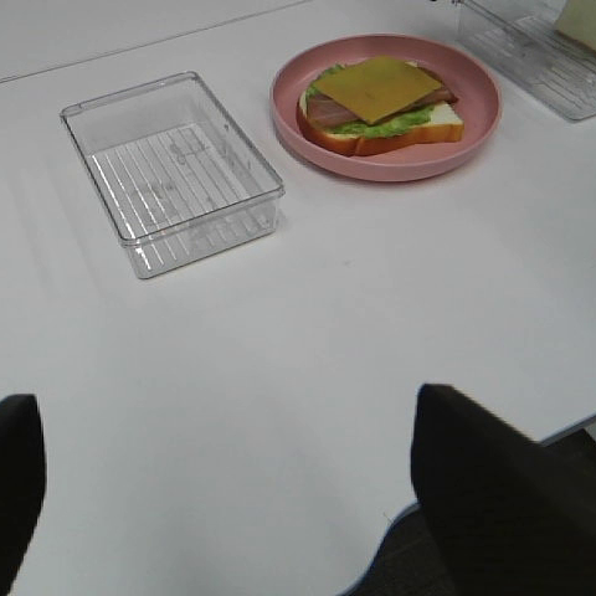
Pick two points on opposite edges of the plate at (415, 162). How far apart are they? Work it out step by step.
True span ≈ 20.5 cm
Edge pixels: (271, 108), (501, 108)
Span in pixels = 501 - 271 = 230 px
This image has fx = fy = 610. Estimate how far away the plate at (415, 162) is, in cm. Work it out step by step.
Depth = focal length × true span / span in pixels = 610 × 20.5 / 230 = 54.4 cm
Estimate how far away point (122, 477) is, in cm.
37.2
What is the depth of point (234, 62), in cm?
67.7
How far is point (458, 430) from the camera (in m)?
0.100
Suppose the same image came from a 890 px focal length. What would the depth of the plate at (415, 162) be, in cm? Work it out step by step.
Depth = focal length × true span / span in pixels = 890 × 20.5 / 230 = 79.3 cm
